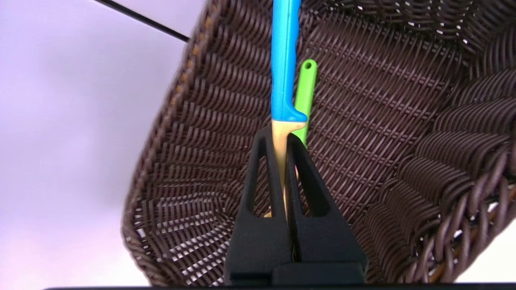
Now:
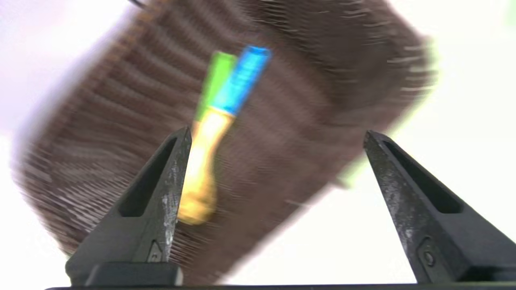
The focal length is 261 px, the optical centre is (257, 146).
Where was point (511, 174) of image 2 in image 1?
out of view
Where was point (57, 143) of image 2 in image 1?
[143, 198]
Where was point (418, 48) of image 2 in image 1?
out of view
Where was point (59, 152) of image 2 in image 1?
[149, 206]
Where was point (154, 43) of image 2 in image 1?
[211, 73]
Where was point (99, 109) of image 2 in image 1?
[174, 156]
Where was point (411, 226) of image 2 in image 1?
on the gripper
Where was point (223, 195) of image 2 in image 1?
hidden
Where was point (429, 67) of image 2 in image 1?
out of view
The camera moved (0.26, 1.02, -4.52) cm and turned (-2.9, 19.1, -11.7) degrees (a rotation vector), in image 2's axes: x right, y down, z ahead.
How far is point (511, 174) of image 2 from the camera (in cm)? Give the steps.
Match in image 1: out of view, so can't triangulate
Estimated depth ≈ 22.2 cm
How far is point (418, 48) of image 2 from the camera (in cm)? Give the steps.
Match in image 1: out of view, so can't triangulate
Estimated depth ≈ 15.6 cm
